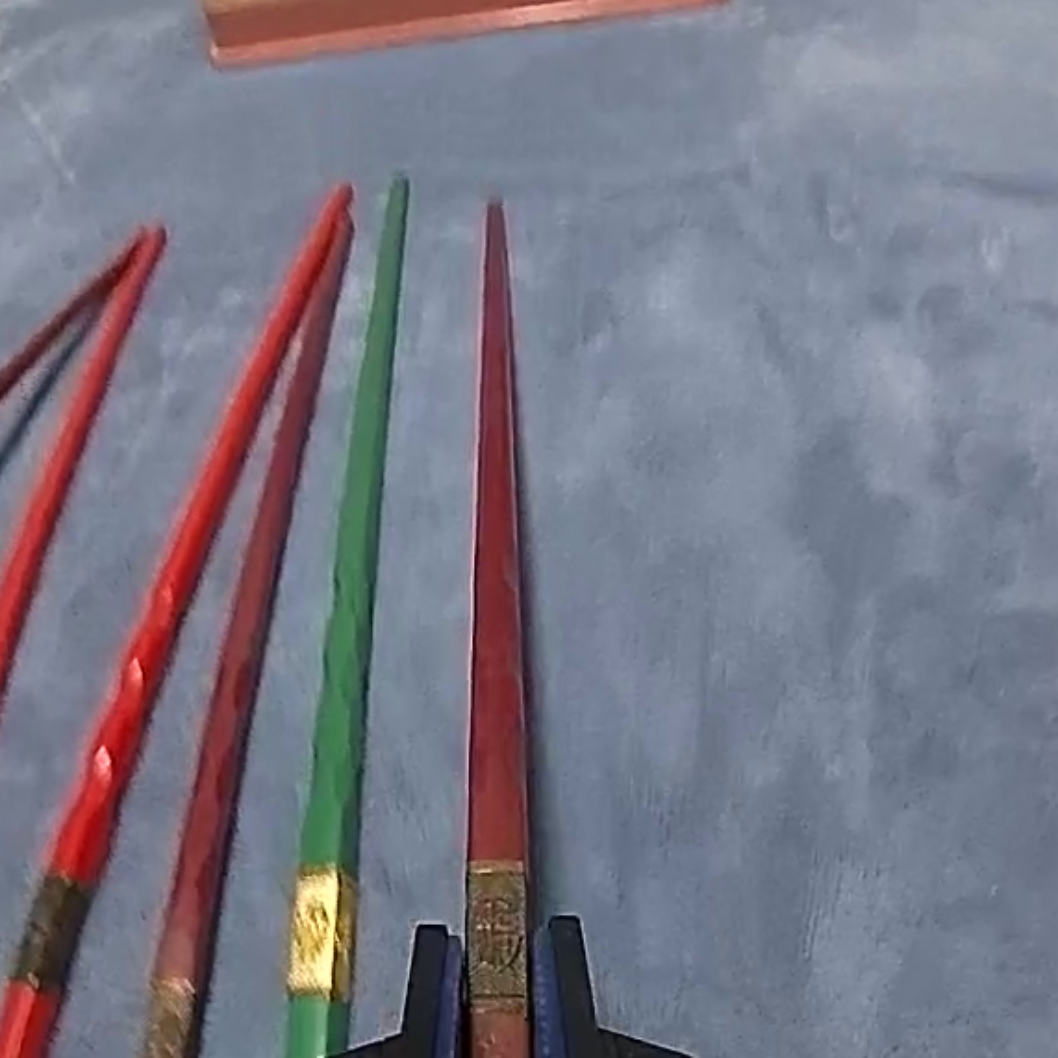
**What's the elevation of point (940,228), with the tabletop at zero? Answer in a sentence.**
It's 0.0 cm up.

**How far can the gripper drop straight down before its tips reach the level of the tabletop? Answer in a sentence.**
The tips are 2.9 cm up.

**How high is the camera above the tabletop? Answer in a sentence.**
The camera is at 15.4 cm.

